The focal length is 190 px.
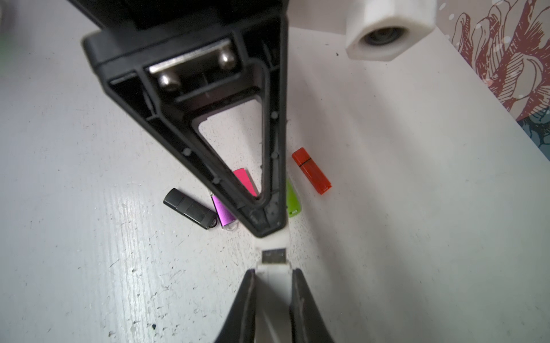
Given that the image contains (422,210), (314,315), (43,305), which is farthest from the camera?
(422,210)

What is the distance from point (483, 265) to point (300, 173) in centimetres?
23.1

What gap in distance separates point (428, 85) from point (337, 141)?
214 millimetres

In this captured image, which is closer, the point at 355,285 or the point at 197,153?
the point at 197,153

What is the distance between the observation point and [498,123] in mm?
316

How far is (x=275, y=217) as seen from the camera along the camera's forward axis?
8.7cm

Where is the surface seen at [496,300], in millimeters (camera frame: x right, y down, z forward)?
(242, 132, 209)

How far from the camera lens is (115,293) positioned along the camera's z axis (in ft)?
0.529

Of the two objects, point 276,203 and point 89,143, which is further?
point 89,143

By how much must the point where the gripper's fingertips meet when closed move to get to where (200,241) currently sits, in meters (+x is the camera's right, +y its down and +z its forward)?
(-0.070, 0.014, 0.090)

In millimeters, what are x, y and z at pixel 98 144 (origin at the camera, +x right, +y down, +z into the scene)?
(-184, -25, 204)

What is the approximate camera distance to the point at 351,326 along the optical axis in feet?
0.587

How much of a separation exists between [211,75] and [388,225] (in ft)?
0.766

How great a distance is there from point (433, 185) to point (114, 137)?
15.18 inches

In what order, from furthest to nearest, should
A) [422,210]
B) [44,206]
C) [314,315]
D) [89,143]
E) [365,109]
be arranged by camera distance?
[365,109] > [422,210] > [89,143] > [44,206] > [314,315]

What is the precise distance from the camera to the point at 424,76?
0.328m

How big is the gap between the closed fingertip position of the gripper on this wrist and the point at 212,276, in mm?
106

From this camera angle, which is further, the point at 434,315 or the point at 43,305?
the point at 434,315

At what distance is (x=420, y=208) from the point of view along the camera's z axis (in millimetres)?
235

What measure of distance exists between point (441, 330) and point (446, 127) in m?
0.253

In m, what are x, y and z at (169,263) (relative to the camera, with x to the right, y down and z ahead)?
(-0.094, 0.079, 0.175)

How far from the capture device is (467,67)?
357 mm

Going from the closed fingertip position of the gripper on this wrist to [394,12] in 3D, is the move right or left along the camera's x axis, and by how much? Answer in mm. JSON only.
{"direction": "right", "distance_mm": 50}

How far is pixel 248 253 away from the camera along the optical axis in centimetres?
18.8

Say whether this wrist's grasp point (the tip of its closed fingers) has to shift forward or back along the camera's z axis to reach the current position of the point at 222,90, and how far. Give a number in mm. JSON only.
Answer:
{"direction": "back", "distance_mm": 19}

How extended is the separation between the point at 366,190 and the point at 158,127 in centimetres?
22.7

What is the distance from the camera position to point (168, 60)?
0.060m
